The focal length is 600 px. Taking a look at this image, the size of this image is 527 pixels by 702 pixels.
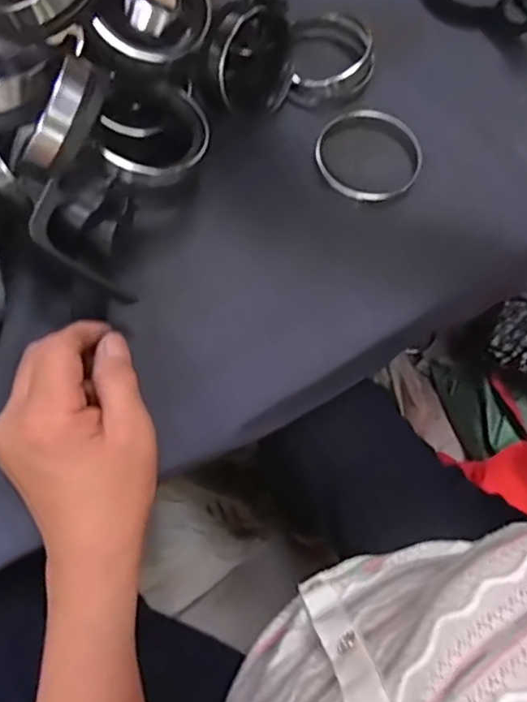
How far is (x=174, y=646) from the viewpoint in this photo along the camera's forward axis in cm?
46.3

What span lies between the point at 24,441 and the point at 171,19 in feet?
0.84

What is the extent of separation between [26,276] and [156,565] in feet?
1.52

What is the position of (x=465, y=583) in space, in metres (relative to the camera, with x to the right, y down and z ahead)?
(0.089, 0.102, 0.275)

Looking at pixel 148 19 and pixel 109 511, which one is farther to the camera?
pixel 148 19

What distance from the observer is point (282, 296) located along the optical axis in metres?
0.38

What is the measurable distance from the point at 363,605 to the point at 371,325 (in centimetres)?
16.8

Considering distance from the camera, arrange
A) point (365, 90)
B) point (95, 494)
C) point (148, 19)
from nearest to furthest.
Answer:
1. point (95, 494)
2. point (148, 19)
3. point (365, 90)

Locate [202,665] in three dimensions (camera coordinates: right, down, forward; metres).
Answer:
(-0.046, 0.236, 0.470)

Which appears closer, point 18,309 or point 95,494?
point 95,494

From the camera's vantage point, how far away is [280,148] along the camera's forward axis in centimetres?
40.7

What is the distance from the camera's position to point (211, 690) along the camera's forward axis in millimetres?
468

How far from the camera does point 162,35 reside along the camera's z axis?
0.35 metres

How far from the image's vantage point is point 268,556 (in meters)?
0.80

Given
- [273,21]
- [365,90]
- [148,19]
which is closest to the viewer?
[148,19]

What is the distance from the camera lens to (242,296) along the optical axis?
1.238 ft

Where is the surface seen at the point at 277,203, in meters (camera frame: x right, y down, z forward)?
(0.009, -0.097, 0.389)

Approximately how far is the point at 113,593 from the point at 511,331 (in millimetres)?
668

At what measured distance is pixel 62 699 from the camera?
28.3 cm

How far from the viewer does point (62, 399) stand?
11.10 inches

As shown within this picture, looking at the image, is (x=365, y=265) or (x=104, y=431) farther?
(x=365, y=265)

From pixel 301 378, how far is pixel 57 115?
20.4 cm

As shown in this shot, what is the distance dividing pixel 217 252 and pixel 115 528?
17.8 centimetres
